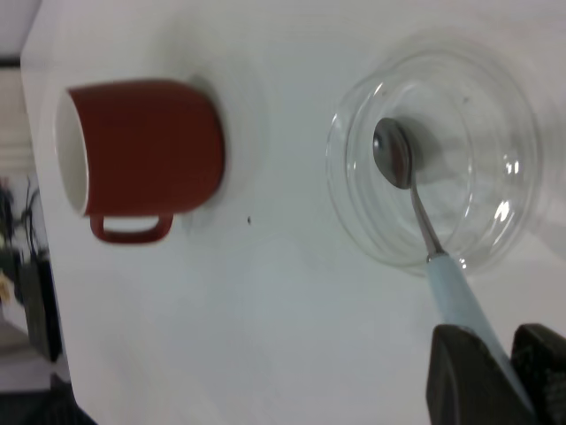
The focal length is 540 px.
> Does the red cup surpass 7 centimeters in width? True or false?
true
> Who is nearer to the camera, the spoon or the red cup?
spoon
